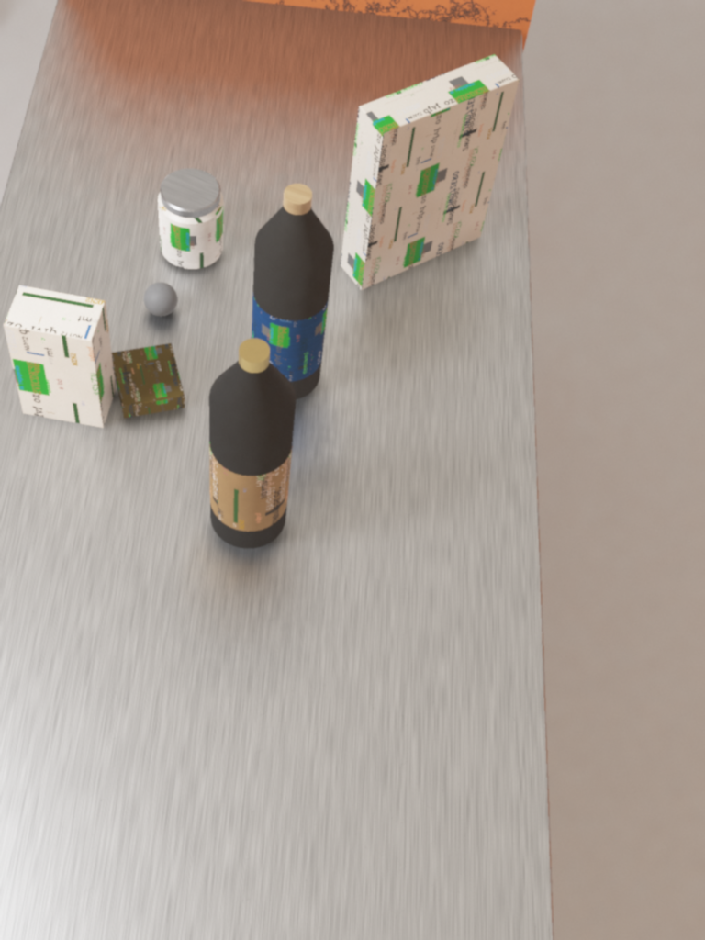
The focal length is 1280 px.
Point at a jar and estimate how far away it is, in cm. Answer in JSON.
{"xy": [191, 218], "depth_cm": 160.3}
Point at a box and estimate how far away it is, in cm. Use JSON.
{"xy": [148, 380], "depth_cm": 154.7}
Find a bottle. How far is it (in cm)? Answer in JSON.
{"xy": [293, 288], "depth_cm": 140.4}
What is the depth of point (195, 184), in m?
1.614
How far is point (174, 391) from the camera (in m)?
1.542
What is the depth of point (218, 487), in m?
1.381
